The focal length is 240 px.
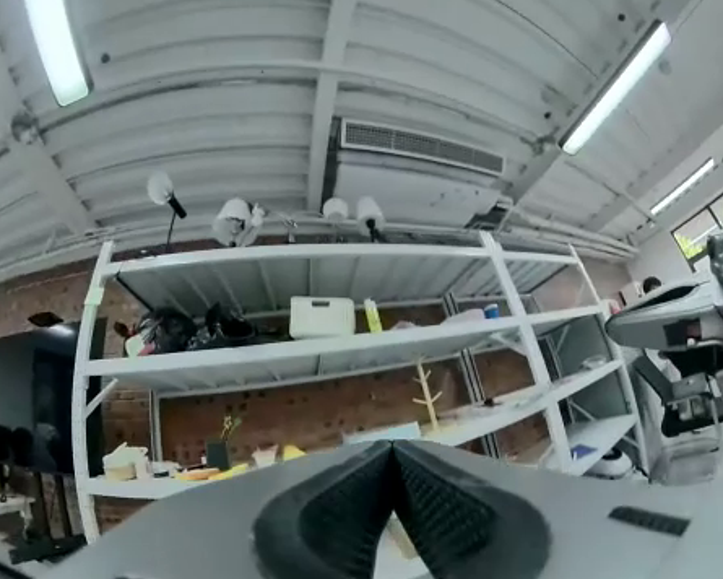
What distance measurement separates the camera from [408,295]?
164.0 centimetres

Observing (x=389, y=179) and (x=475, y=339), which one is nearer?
(x=475, y=339)

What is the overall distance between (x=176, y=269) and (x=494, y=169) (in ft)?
6.786

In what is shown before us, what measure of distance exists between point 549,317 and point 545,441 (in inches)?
41.46

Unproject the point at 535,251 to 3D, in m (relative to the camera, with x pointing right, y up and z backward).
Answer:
(2.092, 0.522, -2.573)

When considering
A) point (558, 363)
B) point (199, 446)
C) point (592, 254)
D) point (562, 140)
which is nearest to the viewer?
point (199, 446)

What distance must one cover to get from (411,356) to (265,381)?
833mm

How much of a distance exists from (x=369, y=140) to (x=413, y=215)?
735mm

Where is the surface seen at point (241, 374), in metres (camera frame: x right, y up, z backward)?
(-0.559, -0.377, -1.037)

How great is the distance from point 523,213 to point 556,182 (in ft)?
2.327

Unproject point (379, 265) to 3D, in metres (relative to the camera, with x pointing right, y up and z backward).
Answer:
(0.090, 0.121, -1.250)

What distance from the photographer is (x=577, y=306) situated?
1533 mm

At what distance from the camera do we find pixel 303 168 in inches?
69.66

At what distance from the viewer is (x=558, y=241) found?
237.6 centimetres

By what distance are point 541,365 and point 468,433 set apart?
56.6 cm

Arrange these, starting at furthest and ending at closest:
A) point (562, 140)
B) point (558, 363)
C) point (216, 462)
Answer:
point (558, 363) > point (562, 140) > point (216, 462)

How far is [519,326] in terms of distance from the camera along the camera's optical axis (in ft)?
3.475

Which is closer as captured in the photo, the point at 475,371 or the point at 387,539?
the point at 387,539

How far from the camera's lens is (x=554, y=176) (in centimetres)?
202.9

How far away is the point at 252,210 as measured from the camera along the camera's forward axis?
1.178 meters

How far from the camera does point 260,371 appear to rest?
1055mm

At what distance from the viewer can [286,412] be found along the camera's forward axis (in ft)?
4.114

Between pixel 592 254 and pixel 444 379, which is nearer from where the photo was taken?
pixel 444 379
